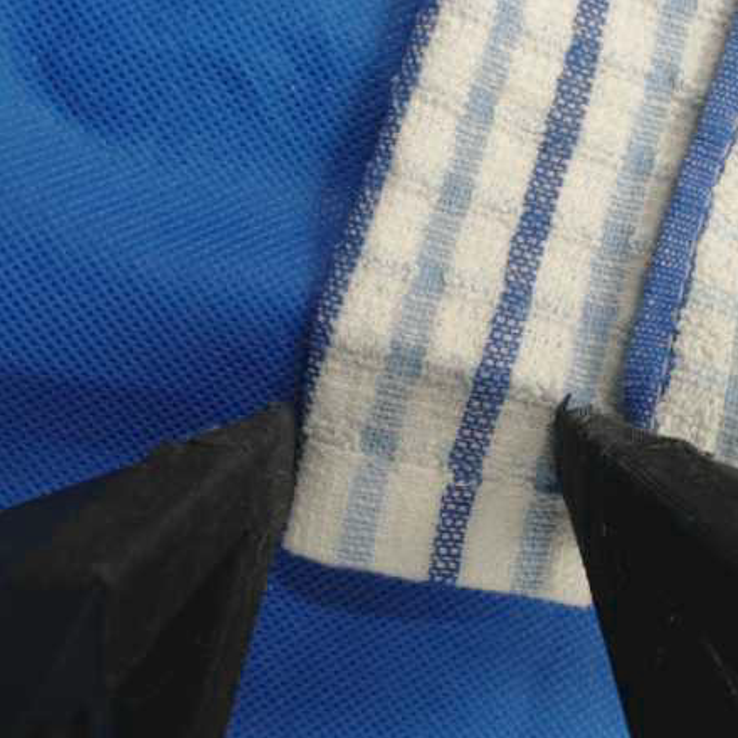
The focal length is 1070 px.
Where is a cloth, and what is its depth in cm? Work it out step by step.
Location: (486, 276)
Edge pixels: (346, 236), (635, 306)
Apparent size = √((635 - 346)² + (306 - 236)²) = 297 px
Actual size ≈ 4.7 cm
Depth = focal length × actual size / apparent size = 1070 × 4.7 / 297 = 16.9 cm
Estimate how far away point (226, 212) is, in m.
0.16
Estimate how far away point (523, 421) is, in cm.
16.6
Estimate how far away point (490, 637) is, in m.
0.17
